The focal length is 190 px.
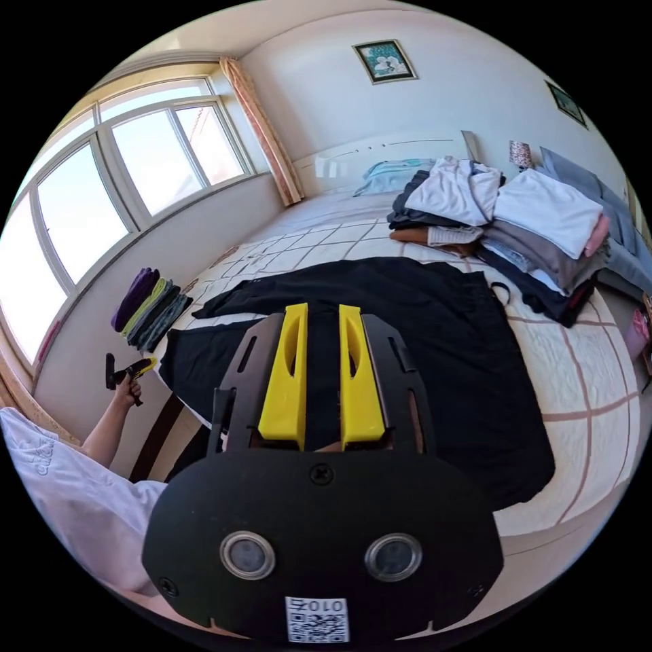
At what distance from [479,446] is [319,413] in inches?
8.30

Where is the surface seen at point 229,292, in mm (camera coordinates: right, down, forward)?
(-357, -147, 627)

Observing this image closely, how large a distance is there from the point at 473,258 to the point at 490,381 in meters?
0.36

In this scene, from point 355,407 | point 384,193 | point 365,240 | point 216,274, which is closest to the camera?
point 355,407

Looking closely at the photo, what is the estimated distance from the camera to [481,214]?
26.5 centimetres

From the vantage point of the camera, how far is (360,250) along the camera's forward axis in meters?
0.57

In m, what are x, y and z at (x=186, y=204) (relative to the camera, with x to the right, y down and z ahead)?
(-1.022, -0.929, 0.955)

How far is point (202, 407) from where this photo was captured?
0.36 metres

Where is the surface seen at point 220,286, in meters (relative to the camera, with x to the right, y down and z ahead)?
(-0.483, -0.210, 0.763)

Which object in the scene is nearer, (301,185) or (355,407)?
(355,407)

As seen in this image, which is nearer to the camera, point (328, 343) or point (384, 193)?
point (328, 343)

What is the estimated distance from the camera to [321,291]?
16.81 inches

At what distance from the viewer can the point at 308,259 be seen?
63.6 cm

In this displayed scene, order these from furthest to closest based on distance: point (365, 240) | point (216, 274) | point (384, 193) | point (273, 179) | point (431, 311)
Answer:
point (273, 179)
point (384, 193)
point (216, 274)
point (365, 240)
point (431, 311)

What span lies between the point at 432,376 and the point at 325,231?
0.80 m

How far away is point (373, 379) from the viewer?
7.6 centimetres

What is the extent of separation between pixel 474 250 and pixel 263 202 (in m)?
1.79

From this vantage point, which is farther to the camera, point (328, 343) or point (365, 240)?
point (365, 240)

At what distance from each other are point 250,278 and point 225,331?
0.967 ft

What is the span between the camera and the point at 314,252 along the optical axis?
26.03 inches

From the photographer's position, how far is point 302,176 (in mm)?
1646

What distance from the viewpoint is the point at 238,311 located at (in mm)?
513

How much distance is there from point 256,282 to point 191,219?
1.03 meters
